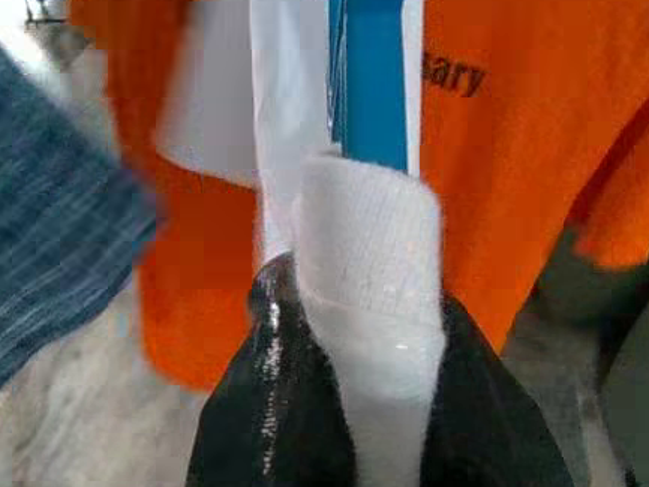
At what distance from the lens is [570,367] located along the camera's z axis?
0.899 meters

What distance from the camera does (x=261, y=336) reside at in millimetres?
64

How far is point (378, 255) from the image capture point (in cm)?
6.3

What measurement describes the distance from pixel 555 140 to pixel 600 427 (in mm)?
636

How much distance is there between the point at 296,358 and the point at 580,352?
0.950m

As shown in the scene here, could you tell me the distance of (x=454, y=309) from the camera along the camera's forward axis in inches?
2.75

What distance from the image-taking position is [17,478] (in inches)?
26.93

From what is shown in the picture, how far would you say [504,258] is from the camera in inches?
16.48

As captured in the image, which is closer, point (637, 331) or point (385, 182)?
point (385, 182)

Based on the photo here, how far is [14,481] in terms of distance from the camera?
68.1 centimetres

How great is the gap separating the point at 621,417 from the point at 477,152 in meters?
0.610

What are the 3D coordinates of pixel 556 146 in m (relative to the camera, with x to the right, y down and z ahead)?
(0.134, -0.056, 0.358)

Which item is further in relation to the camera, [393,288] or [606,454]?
[606,454]

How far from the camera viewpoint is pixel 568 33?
324 mm

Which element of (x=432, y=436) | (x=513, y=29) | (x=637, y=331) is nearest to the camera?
(x=432, y=436)

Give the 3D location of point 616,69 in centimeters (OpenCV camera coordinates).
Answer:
(14.9, -8.9, 31.9)

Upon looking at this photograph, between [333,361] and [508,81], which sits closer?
[333,361]

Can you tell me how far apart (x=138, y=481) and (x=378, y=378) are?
72.8cm

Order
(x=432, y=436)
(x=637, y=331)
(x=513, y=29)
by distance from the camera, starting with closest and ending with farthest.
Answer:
(x=432, y=436), (x=513, y=29), (x=637, y=331)

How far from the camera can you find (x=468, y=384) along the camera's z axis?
62mm

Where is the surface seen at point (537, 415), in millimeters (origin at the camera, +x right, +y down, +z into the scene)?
(23, 19, 66)

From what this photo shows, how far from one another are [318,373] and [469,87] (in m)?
0.333
